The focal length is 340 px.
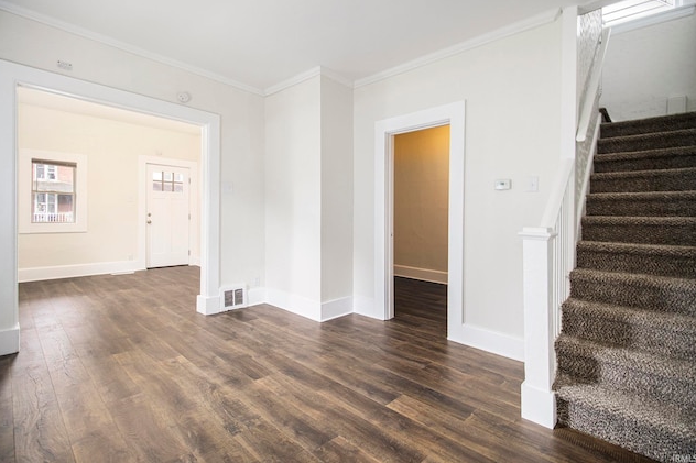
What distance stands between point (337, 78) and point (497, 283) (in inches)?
107

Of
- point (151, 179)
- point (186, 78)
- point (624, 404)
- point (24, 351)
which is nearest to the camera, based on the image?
point (624, 404)

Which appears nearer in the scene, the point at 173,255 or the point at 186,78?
the point at 186,78

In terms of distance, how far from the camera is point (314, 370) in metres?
2.57

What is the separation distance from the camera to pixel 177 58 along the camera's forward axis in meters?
3.53

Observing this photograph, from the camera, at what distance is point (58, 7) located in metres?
2.66

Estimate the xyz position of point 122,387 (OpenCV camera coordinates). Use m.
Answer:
(-1.50, 1.04, 2.27)

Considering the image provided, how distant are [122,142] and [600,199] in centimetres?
751

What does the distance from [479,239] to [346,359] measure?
5.09ft

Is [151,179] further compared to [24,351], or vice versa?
[151,179]

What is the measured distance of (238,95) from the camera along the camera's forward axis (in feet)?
13.6

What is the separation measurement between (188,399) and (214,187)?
244 centimetres

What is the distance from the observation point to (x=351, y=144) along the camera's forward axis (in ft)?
13.3

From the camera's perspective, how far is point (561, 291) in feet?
7.11

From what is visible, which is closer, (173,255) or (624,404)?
(624,404)

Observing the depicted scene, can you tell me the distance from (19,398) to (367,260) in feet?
9.81

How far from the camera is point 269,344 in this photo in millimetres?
3048

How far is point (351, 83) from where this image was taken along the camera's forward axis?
13.1 feet

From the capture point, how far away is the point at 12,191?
2729mm

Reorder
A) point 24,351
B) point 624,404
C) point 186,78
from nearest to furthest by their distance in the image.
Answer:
point 624,404, point 24,351, point 186,78

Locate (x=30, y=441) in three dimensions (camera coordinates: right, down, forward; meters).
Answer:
(-1.60, 1.06, 1.72)

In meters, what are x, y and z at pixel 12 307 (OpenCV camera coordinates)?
(-2.70, 0.61, 2.75)

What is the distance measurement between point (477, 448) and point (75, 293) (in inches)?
216
